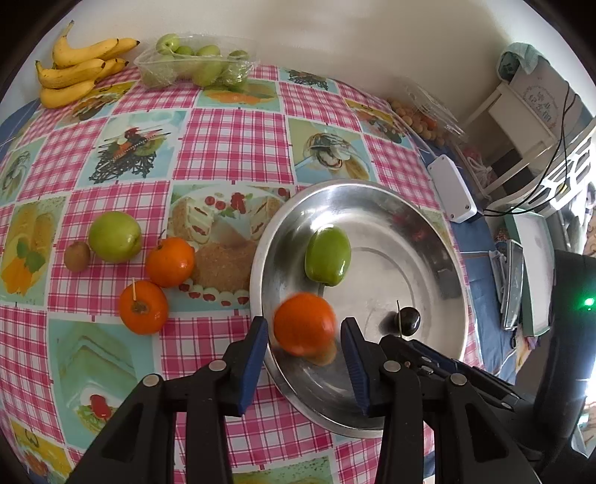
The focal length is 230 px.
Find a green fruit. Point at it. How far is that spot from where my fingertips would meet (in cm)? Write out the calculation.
Where the fingertips would meet: at (301, 321), depth ≈ 13.1 cm
Green fruit: at (328, 256), depth ≈ 17.1 cm
Forward = object depth − fingertip depth = 17.1 − 13.1 = 4.0 cm
Right of the fingertips ≈ 2.0 cm
Down from the fingertips ≈ -3.9 cm
Straight-line distance = √(forward² + right² + down²) = √(4.0² + 2.0² + (-3.9)²) = 5.9 cm
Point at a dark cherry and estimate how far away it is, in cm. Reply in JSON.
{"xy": [408, 321], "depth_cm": 18.9}
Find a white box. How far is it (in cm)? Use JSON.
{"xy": [452, 188], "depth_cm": 30.1}
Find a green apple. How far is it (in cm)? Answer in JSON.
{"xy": [114, 236], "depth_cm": 11.9}
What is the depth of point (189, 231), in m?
0.172
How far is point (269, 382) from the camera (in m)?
0.152
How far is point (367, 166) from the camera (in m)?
0.277
